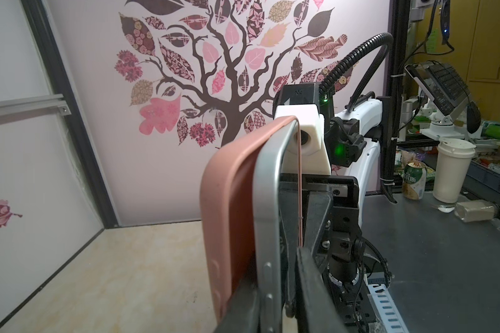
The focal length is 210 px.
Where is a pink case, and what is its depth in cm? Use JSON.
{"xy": [225, 179], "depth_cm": 6.5}
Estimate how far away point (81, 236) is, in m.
0.690
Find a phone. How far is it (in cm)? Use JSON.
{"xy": [277, 174], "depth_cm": 6.4}
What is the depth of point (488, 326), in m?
0.374
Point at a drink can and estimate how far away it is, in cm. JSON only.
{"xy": [413, 181], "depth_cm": 69.4}
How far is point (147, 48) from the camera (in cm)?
63.5
